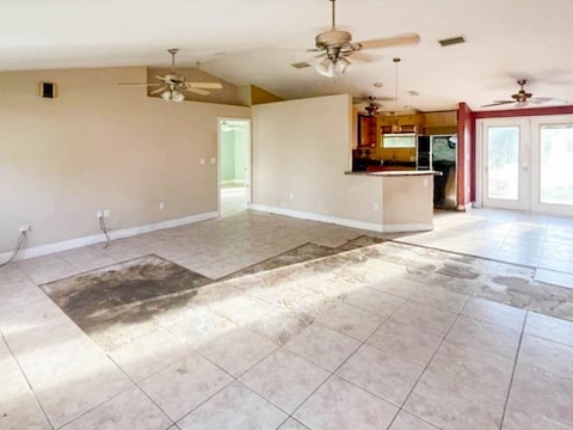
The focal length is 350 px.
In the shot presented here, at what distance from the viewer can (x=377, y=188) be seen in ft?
20.4

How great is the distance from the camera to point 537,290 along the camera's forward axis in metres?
3.60

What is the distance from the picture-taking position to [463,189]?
8260mm

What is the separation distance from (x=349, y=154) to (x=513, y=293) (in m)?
3.78

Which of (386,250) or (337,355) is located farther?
(386,250)

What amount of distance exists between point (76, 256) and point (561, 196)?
952 cm

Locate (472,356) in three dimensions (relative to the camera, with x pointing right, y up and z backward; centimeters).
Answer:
(127, -97, -245)

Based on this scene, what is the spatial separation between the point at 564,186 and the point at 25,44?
380 inches

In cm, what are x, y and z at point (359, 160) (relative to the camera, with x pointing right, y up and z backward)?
(174, 130, -842)

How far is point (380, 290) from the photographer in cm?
358

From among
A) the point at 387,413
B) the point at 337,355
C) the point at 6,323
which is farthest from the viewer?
the point at 6,323

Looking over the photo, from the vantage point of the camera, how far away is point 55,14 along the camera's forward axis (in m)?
2.27

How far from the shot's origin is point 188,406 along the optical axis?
196cm

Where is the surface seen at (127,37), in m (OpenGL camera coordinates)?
(-1.59, 1.77, -3.44)

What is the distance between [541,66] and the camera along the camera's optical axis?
5.29 m

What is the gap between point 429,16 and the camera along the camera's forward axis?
401 centimetres

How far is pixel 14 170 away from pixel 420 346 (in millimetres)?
5223

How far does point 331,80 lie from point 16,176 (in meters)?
5.75

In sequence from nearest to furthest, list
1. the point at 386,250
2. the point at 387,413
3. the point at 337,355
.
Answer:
the point at 387,413 → the point at 337,355 → the point at 386,250

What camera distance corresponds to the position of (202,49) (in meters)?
5.00

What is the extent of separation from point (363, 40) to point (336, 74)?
185cm
